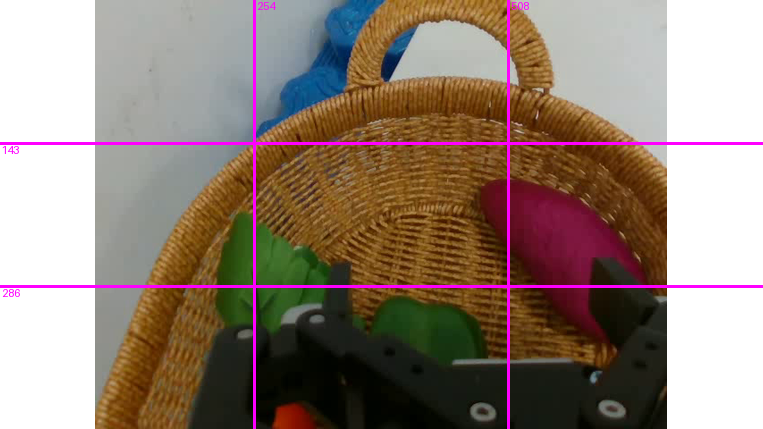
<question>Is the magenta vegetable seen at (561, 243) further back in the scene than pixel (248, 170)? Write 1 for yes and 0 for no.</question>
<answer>0</answer>
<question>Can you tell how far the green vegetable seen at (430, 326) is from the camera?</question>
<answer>24cm.</answer>
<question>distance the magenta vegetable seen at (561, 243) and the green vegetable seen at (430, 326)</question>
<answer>8cm.</answer>
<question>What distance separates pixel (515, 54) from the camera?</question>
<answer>28cm.</answer>
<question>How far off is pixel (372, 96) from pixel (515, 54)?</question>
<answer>8cm.</answer>
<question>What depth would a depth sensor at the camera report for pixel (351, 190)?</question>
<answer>34cm.</answer>
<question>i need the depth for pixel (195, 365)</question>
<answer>29cm.</answer>
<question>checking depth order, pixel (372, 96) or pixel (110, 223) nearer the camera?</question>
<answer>Pixel (372, 96).</answer>
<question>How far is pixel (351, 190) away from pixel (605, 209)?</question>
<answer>15cm.</answer>
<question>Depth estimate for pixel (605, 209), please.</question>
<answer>28cm.</answer>
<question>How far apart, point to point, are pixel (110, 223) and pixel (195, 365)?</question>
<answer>16cm.</answer>
